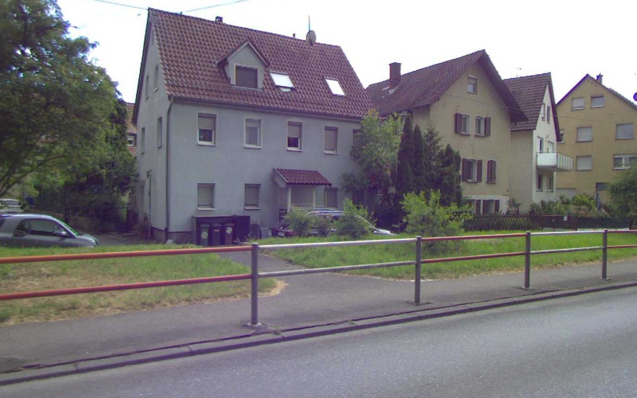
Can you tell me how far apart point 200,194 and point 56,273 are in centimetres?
1315

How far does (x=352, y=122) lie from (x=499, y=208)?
42.3 ft

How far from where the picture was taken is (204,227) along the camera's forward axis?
19122 mm

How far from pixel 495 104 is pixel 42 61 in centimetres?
2900

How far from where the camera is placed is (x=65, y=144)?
5887 mm

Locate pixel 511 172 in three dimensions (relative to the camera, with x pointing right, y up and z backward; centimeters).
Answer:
(1410, 190, -3494)

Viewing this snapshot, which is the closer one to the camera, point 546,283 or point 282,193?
point 546,283

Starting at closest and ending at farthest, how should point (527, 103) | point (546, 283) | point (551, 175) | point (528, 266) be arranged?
1. point (546, 283)
2. point (528, 266)
3. point (527, 103)
4. point (551, 175)

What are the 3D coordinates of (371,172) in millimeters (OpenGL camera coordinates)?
(2648, 1325, -23545)

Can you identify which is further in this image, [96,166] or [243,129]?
[243,129]

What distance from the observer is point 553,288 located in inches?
309

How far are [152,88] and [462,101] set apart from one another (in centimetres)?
1805

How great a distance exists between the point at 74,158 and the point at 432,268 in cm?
652

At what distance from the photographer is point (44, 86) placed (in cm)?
567

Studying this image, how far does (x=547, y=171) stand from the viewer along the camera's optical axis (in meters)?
39.4

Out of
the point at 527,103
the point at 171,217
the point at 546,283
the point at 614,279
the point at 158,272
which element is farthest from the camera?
the point at 527,103

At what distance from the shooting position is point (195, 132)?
19.6 m

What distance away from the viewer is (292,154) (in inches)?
866

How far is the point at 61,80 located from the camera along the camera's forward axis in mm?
5583

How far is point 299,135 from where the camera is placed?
22251 millimetres

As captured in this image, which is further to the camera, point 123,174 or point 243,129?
point 123,174

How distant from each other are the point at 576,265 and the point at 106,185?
73.0ft

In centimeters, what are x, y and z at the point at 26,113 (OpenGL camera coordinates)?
(-364, 103, -546)
